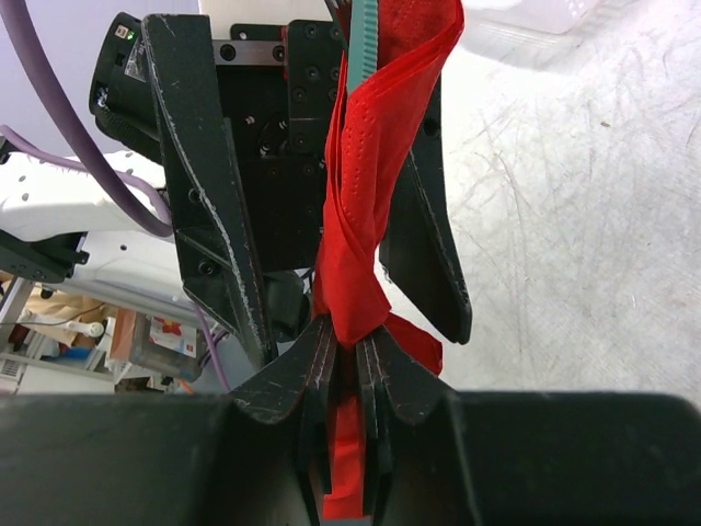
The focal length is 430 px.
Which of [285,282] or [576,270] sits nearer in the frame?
[576,270]

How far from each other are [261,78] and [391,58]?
0.09 meters

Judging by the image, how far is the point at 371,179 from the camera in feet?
0.34

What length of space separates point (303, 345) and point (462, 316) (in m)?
0.06

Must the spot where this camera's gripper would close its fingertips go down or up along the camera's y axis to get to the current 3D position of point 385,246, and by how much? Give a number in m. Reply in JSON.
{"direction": "up", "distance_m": 0.025}

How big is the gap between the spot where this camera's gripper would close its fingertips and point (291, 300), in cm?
42.3

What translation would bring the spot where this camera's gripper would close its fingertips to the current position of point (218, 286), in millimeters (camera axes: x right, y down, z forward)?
(-48, -9, 20)

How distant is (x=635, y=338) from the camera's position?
335 mm

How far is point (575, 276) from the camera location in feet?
1.28

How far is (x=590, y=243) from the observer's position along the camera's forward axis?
0.39 metres

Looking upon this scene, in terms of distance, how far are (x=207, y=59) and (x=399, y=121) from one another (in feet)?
0.26

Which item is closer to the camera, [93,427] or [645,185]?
[93,427]

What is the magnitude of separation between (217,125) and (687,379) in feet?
1.15

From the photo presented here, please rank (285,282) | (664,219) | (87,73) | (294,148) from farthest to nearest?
1. (87,73)
2. (285,282)
3. (664,219)
4. (294,148)

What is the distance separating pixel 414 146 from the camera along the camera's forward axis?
0.514 feet

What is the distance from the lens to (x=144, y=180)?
1.060 ft

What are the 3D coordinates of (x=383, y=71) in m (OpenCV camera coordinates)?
(0.008, -0.043, 0.096)

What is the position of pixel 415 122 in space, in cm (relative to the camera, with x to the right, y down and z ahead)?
(1.7, -3.5, 10.7)

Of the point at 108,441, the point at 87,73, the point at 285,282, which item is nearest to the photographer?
the point at 108,441

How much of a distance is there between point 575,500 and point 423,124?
0.493ft

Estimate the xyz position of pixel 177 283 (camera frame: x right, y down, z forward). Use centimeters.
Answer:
(-19.7, 2.5, 49.7)

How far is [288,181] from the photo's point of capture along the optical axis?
184 mm

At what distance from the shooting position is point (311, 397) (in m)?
0.08

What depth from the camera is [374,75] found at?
0.319 ft

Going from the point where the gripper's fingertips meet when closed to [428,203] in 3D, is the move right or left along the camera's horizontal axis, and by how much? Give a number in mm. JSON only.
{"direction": "right", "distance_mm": 31}

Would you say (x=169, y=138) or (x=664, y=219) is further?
(x=664, y=219)
